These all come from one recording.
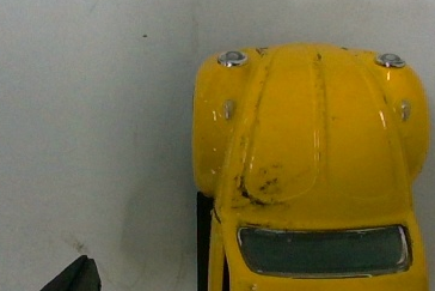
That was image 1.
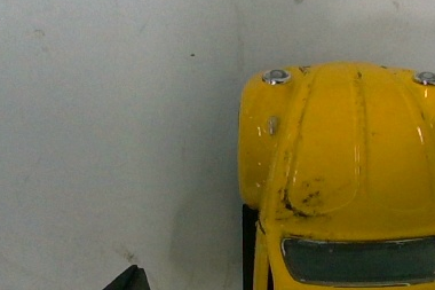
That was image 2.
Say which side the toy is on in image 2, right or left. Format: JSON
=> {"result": "right"}
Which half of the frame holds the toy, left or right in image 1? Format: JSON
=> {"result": "right"}
